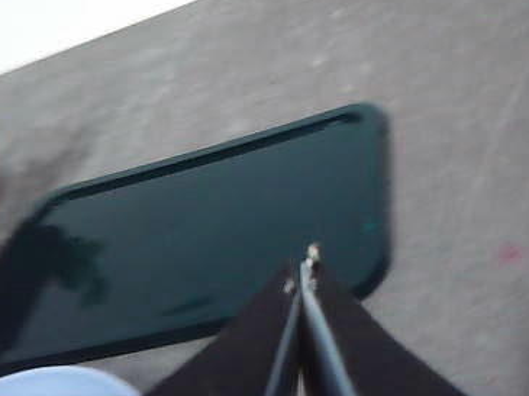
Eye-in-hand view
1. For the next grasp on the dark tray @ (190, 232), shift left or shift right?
Pretty sure it's left.
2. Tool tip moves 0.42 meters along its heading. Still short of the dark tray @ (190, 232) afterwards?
no
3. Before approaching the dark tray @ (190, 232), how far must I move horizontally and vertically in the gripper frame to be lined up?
It's 0.065 meters left and 0.110 meters down.
